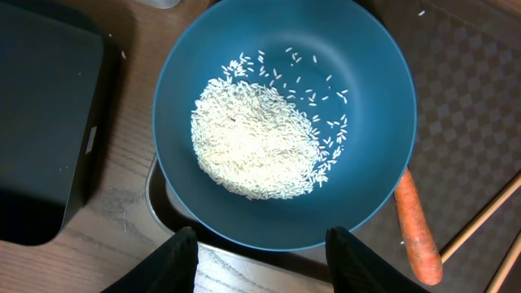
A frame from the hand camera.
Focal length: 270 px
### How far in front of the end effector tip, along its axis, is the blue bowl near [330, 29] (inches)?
~6.5 in

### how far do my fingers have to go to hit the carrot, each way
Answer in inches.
right by 6.0 in, down by 4.8 in, forward by 4.5 in

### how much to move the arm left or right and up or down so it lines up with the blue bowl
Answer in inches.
right by 2.2 in, up by 2.5 in

